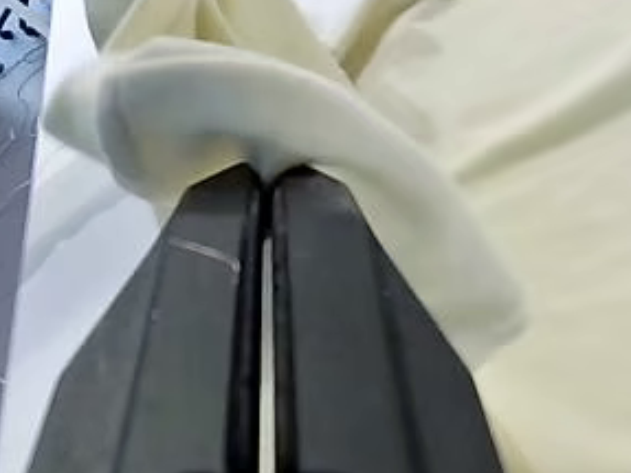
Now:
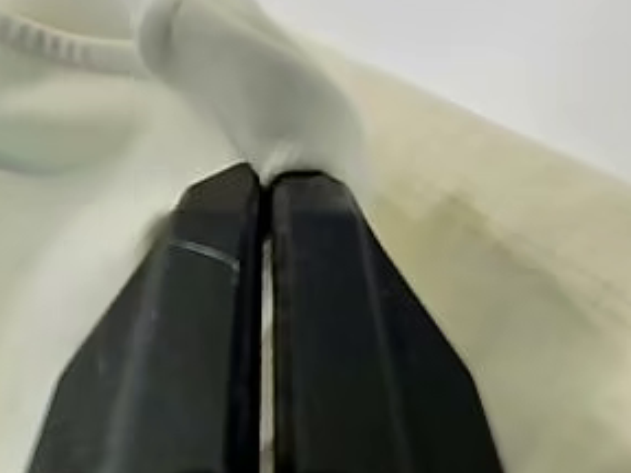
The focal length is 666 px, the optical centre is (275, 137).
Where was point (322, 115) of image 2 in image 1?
moved
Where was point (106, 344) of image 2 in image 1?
on the gripper
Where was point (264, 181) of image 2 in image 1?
on the gripper
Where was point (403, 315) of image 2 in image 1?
on the gripper
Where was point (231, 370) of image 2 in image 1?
on the gripper
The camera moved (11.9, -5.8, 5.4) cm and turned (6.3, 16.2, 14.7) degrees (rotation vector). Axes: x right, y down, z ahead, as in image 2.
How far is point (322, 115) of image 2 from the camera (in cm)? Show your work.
In image 1: it moved, so can't triangulate
Estimated depth ≈ 10.0 cm
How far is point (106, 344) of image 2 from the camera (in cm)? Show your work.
In image 1: it moves with the camera, so can't triangulate
Estimated depth ≈ 6.3 cm
